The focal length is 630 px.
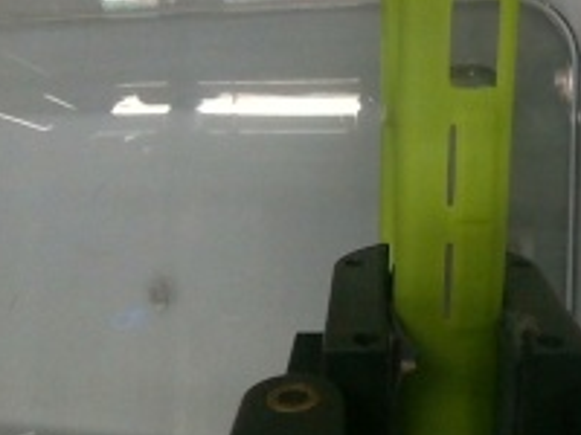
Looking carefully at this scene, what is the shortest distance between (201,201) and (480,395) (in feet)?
0.39

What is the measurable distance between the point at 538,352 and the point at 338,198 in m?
0.11

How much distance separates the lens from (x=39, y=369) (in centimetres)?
19.8

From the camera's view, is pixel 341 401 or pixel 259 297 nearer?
pixel 341 401

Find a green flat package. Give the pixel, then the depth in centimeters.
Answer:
[448,137], 7.7 centimeters

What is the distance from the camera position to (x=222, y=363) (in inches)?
7.08

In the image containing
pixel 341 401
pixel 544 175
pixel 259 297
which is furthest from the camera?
pixel 259 297

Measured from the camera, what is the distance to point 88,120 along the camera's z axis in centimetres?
20.0

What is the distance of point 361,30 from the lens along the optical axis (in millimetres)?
176

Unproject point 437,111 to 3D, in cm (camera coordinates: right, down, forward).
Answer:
(1.8, -1.3, 7.7)

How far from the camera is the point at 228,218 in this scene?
0.18m

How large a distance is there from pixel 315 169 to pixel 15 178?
0.311ft

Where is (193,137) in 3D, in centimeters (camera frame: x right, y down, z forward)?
(-2.7, -2.3, 18.9)

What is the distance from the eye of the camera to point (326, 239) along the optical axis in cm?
17.4

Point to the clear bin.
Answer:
(45, 279)

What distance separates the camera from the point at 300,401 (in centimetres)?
7.1

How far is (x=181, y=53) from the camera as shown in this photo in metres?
0.19

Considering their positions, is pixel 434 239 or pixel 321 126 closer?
pixel 434 239

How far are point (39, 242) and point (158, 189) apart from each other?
4.2 cm
